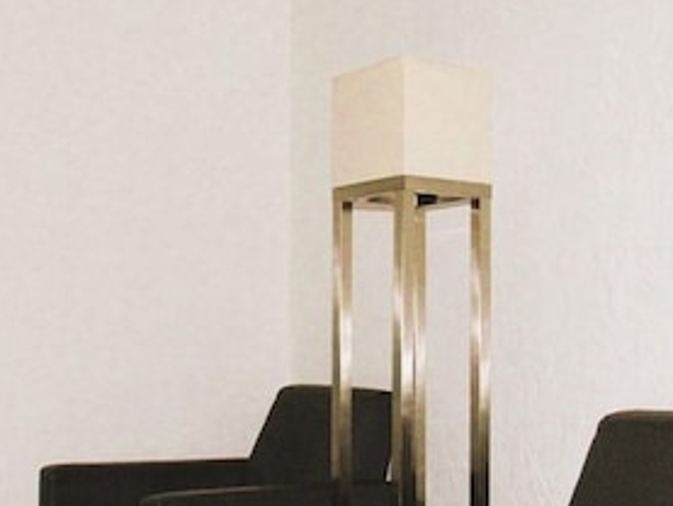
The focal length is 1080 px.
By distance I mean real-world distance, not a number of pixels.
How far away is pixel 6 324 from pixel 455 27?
1663mm

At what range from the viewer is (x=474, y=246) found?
9.07 ft

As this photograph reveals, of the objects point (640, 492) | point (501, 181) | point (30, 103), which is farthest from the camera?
point (30, 103)

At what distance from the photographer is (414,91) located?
8.60ft

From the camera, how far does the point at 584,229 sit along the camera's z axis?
2.69 meters

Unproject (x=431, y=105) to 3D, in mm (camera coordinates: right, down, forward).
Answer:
(225, -353, 2659)

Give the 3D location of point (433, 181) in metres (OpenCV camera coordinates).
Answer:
(0.23, -0.17, 2.65)

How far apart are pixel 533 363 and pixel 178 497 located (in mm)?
972

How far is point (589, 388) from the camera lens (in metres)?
2.64

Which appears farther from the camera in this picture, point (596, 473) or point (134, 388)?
point (134, 388)

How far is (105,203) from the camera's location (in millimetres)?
3610

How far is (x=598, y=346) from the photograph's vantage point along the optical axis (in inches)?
103

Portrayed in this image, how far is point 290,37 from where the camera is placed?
13.3 ft

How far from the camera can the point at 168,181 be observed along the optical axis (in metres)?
3.74

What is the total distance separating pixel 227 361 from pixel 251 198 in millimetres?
596

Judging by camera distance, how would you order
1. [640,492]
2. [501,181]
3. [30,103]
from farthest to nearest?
[30,103] → [501,181] → [640,492]

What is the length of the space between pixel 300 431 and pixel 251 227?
94 cm

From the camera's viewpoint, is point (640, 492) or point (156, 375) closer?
point (640, 492)

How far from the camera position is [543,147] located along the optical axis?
2828 mm

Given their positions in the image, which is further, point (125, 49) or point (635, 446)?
point (125, 49)

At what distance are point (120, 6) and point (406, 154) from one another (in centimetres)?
155

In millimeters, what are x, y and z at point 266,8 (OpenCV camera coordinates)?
(-263, -890, 4008)

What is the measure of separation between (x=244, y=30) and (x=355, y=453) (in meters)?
1.72
